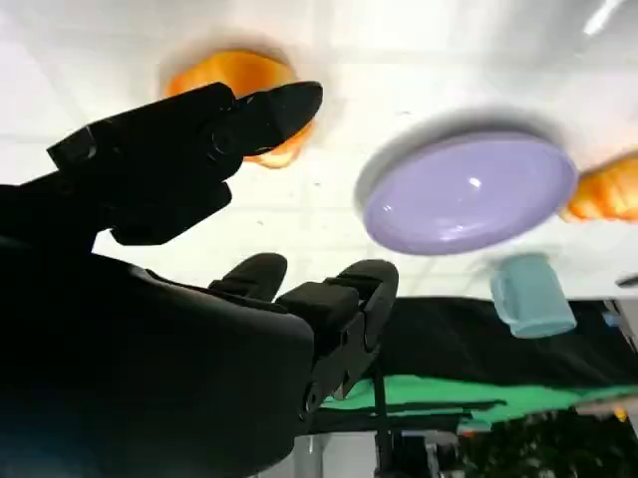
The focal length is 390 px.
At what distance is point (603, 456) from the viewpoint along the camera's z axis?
3.194 meters

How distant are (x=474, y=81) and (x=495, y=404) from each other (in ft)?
3.383

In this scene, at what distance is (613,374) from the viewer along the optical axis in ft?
3.228

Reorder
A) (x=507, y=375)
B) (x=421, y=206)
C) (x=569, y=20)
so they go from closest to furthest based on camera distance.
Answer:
(x=569, y=20), (x=421, y=206), (x=507, y=375)

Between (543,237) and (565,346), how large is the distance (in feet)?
2.144

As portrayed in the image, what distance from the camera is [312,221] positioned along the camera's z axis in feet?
1.392

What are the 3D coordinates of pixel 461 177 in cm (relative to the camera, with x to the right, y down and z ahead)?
(13.5, -6.2, 37.2)

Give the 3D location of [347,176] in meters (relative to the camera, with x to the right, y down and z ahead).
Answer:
(0.026, -0.061, 0.362)

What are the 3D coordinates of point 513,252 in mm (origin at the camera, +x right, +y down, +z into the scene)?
(262, 13, 525)

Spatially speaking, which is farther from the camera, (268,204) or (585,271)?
(585,271)

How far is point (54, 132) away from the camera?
0.970 feet

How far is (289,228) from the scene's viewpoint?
1.423 feet

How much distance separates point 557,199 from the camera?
1.237ft

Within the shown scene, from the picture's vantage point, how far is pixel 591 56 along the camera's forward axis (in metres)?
0.268

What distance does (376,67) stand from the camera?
26.7 centimetres

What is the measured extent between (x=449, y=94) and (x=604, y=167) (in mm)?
196

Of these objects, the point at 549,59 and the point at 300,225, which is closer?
the point at 549,59

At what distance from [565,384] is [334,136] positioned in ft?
3.161

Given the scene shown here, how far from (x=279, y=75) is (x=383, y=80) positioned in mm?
74

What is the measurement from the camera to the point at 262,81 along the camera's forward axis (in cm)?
25.2

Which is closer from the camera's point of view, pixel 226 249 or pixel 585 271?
pixel 226 249

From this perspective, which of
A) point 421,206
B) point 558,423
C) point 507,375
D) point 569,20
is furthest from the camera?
point 558,423

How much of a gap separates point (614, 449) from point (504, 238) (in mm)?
3890
